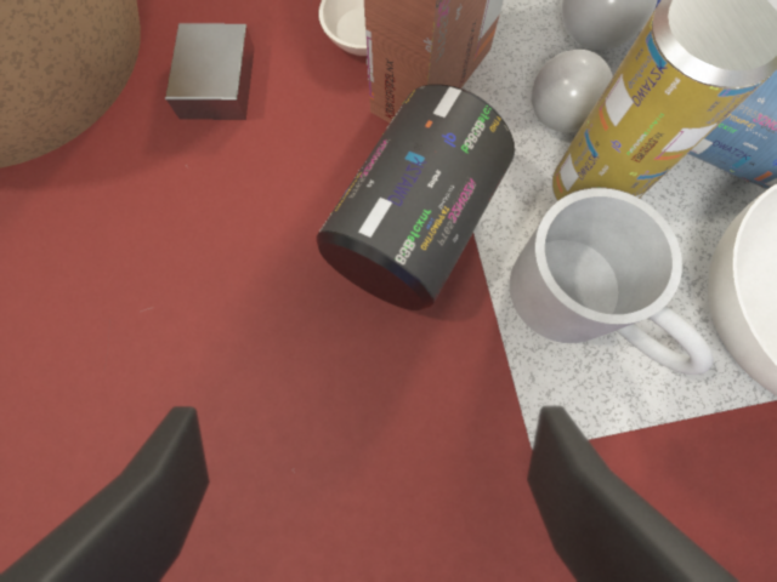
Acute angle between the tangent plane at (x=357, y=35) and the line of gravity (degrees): 90°
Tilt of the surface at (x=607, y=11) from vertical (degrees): 28°
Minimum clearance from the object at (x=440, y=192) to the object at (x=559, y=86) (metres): 0.045 m
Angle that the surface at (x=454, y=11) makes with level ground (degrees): 90°
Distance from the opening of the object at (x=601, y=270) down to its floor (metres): 0.056 m
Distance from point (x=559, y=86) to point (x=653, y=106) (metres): 0.095 m
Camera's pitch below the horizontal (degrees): 73°
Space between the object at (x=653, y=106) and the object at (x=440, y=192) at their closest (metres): 0.034 m
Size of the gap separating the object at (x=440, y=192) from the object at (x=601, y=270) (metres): 0.030 m
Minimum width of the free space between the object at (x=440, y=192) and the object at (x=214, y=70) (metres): 0.106 m
